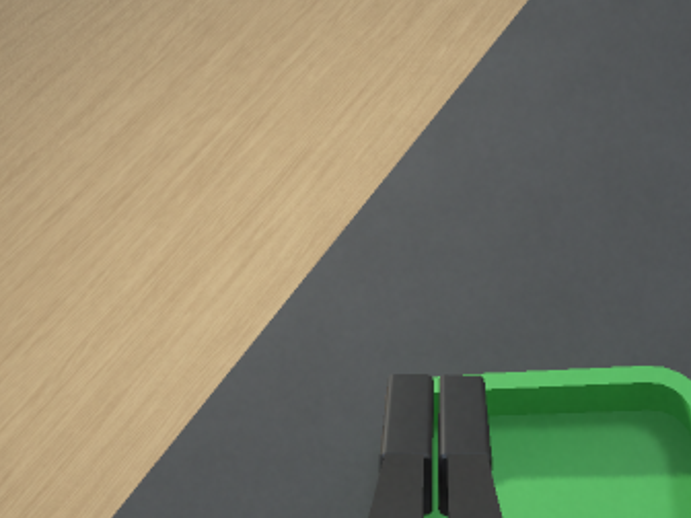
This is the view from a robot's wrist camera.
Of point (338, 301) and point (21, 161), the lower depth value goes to point (338, 301).
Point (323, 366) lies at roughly 0.39 metres from the camera.
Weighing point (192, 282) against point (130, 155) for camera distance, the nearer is point (192, 282).
